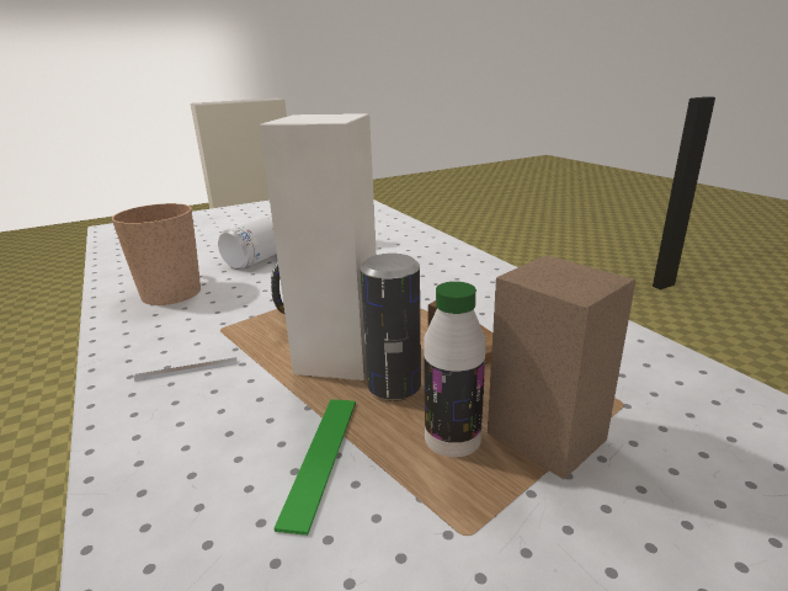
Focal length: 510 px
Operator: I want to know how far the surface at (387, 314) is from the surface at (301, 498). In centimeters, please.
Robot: 16
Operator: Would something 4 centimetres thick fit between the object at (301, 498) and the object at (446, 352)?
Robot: Yep
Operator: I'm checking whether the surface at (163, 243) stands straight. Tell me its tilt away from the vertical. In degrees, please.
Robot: 4
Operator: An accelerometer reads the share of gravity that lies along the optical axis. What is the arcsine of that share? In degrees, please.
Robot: 25
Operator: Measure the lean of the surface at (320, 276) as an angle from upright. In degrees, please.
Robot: 0
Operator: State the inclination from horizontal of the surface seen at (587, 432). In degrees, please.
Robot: 90
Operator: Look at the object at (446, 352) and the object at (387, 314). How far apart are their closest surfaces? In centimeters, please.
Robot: 4
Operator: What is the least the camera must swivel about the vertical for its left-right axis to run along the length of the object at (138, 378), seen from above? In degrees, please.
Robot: 16
